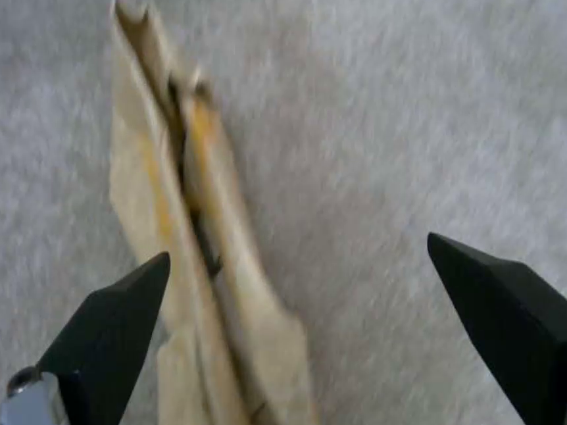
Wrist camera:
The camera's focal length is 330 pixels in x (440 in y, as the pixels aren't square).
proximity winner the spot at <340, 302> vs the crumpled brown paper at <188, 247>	the crumpled brown paper at <188, 247>
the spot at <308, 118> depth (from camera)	21.9 cm
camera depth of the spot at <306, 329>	18.1 cm
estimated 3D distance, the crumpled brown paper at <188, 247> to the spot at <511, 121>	25.7 cm
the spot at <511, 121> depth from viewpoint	25.8 cm
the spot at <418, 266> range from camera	20.6 cm
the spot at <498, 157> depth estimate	24.5 cm
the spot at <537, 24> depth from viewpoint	29.7 cm
